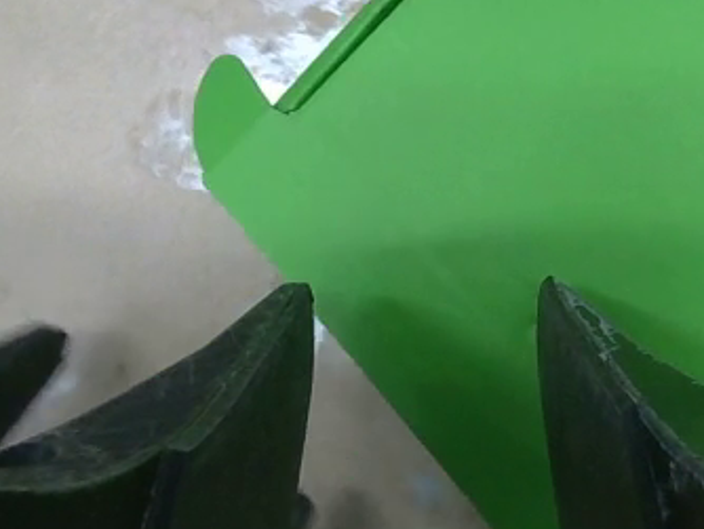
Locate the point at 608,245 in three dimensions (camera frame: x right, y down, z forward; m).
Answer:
(0.046, -0.003, 0.146)

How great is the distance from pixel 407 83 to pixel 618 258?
52mm

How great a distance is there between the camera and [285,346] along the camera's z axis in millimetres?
123

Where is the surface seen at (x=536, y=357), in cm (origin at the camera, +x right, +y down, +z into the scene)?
(3.4, 1.7, 15.3)

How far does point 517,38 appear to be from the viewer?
0.150m

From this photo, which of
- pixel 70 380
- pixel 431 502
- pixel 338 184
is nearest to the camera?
pixel 338 184

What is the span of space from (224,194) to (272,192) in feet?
0.035

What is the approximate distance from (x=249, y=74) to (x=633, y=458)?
5.68 inches

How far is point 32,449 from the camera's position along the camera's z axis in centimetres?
8.1

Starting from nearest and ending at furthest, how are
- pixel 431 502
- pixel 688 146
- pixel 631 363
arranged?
pixel 631 363, pixel 688 146, pixel 431 502

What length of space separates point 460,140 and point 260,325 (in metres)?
0.058

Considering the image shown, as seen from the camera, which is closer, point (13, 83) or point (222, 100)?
point (222, 100)

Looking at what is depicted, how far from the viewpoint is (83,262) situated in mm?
219

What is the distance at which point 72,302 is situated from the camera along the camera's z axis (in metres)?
0.221

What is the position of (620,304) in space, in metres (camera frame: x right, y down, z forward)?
(0.048, 0.007, 0.146)

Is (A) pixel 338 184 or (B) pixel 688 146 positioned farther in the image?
(A) pixel 338 184

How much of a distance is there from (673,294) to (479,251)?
36 mm

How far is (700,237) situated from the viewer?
140mm

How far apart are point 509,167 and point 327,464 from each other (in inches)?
3.34

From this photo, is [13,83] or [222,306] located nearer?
[222,306]

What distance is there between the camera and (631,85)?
0.143 meters

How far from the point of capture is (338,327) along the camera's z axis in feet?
0.550

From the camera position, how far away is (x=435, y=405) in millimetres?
161
